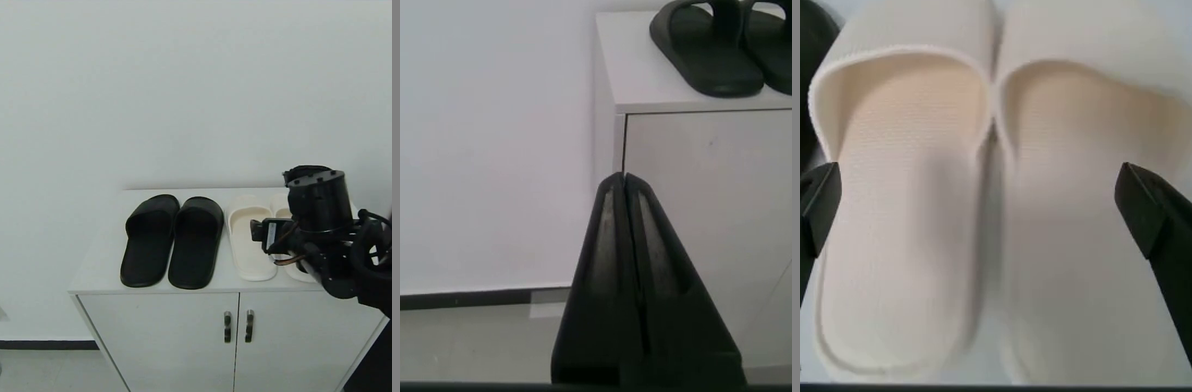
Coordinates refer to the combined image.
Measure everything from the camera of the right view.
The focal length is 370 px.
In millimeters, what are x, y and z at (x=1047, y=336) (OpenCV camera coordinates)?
(23, 65, 175)

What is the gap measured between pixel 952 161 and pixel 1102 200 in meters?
0.086

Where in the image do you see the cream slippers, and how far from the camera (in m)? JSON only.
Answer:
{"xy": [906, 217], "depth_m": 0.197}

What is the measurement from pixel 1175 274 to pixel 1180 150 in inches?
5.60

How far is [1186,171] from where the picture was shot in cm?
21.6

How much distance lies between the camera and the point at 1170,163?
0.714 feet

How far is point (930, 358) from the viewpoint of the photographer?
0.169 meters

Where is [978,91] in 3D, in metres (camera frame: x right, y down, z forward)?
(-0.012, -0.065, 0.229)

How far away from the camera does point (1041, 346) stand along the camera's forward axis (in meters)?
0.173

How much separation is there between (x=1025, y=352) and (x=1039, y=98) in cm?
14.6

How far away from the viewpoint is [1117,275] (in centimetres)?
18.8

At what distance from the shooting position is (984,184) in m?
0.208

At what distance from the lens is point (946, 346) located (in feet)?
0.560

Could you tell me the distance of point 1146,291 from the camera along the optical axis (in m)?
0.186

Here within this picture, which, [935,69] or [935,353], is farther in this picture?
[935,69]

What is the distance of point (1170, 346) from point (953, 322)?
3.91 inches
